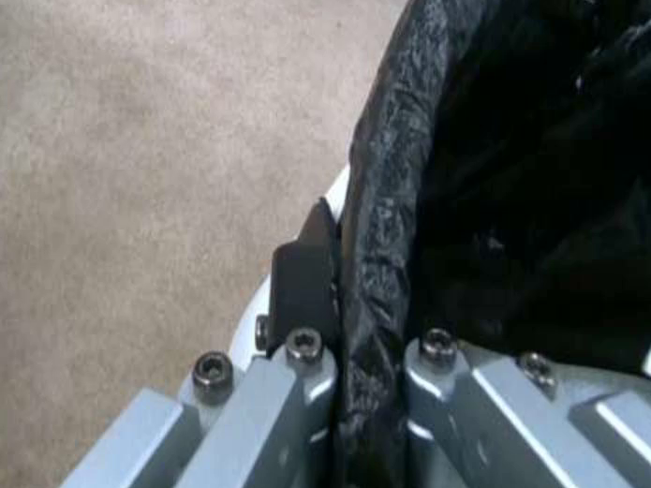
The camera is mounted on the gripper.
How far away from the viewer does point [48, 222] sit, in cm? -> 60.2 cm
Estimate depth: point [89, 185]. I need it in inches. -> 25.9 in
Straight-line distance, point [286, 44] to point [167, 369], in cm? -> 69.9 cm
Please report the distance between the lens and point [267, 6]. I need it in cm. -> 113.4 cm
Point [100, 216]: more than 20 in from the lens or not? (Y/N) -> Y
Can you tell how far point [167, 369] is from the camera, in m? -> 0.566 m
